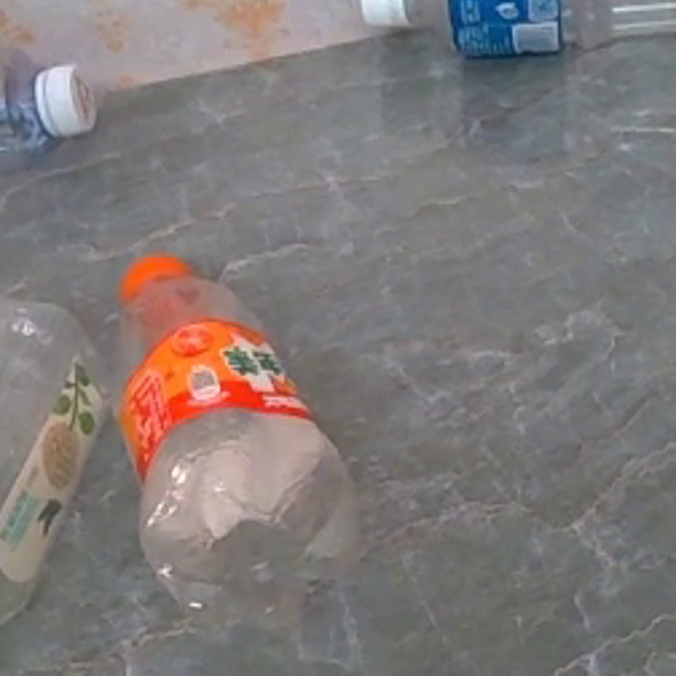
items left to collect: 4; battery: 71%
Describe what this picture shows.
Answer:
Several clear plastic bottles, some with colourful labels, lie on their sides on a grey marbled surface.
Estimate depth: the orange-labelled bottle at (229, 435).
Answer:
30.3 cm
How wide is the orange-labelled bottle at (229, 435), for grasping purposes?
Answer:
5.9 cm
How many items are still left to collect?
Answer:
There are 4 items left to collect.
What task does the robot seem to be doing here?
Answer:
Probably picking up or sorting items
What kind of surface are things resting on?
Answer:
They are on a grey, marble-patterned surface with pale veins.
